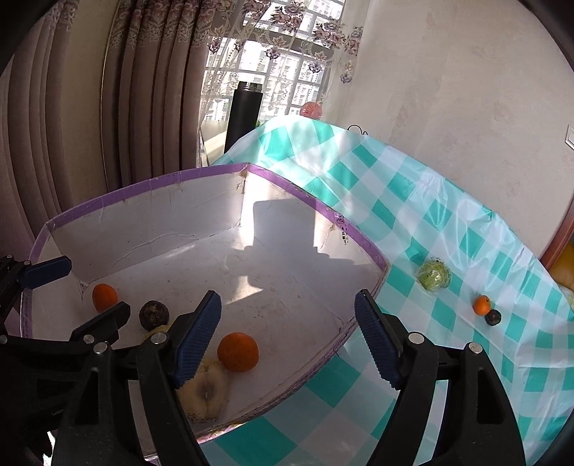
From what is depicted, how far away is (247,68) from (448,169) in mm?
1037

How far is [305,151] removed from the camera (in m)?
0.37

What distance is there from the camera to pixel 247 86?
39.5 centimetres

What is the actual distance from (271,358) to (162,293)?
15.8cm

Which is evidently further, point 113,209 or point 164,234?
point 164,234

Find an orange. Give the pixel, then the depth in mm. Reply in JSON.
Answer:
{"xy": [237, 351], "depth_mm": 188}

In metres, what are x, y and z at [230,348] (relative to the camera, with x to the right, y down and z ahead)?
(-0.057, 0.107, 0.190)

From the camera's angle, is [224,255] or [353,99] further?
[353,99]

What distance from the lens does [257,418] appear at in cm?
16.0

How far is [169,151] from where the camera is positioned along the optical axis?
0.65 metres

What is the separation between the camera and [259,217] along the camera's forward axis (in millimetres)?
336

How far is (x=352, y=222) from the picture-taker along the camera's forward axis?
382 mm

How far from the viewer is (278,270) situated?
1.038 ft

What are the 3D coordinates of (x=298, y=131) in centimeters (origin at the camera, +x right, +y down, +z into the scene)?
(1.6, -18.1, 34.8)

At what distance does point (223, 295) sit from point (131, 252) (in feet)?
0.48

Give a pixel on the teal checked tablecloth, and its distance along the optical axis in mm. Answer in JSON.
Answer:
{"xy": [448, 233], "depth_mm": 414}

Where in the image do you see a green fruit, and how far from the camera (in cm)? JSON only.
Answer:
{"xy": [433, 275], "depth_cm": 33.4}

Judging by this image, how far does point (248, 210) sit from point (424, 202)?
1.291 feet

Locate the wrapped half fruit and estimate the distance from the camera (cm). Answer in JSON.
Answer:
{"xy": [204, 388], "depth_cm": 14.7}

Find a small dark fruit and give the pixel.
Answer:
(493, 317)

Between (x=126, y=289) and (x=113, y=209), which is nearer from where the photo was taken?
(x=113, y=209)

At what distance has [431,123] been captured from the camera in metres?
0.79
